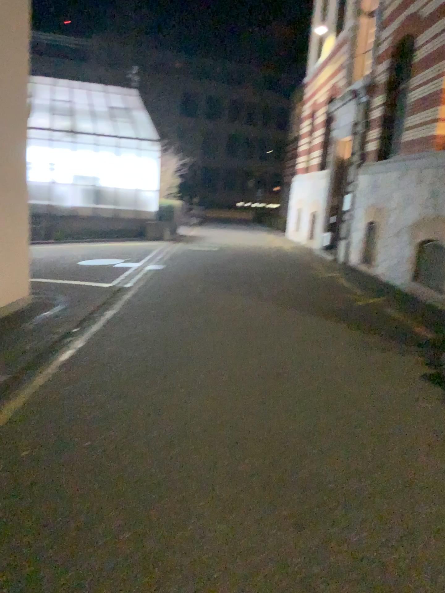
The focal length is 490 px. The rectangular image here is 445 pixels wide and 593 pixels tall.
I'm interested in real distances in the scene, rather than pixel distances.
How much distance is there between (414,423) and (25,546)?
8.58 ft

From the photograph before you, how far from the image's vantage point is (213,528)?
88.9 inches

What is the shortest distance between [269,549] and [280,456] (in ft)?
2.68

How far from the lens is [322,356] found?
488 cm

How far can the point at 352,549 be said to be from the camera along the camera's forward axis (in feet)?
7.13

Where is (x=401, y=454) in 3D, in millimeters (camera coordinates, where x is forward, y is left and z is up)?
(3043, -1109, -1015)

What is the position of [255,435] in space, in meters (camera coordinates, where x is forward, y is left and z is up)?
(3.18, -0.22, -0.94)

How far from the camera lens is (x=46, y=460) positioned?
109 inches

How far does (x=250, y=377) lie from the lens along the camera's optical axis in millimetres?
4234

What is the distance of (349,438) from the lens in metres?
3.22

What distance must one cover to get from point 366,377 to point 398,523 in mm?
2091

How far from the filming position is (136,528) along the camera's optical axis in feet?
7.32

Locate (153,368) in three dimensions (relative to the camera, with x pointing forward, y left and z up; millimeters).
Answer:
(4352, 607, -693)

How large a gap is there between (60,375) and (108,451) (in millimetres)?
1362

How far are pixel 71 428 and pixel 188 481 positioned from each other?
37.7 inches

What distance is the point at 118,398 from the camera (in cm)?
366

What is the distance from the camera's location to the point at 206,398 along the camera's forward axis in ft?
12.3
